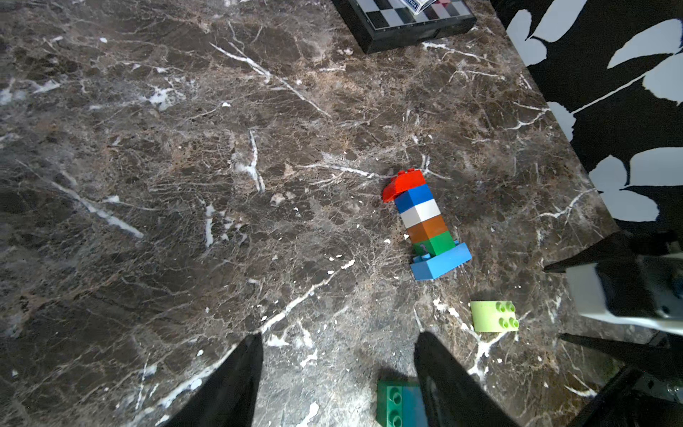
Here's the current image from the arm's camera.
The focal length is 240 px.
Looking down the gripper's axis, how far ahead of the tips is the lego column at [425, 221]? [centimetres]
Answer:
17.8 centimetres
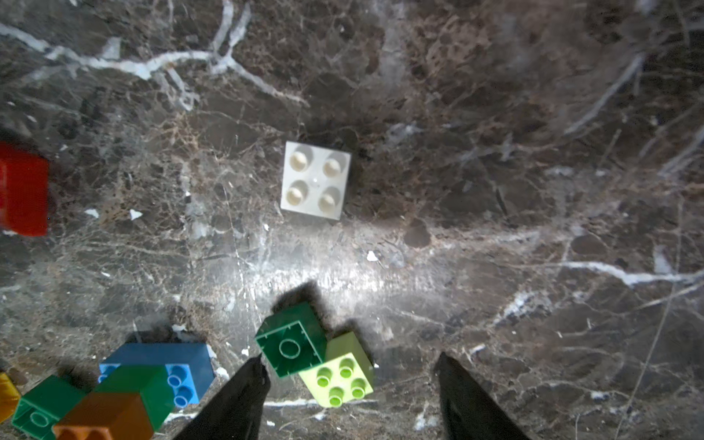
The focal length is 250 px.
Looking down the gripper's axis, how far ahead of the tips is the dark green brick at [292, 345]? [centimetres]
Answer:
4.4 centimetres
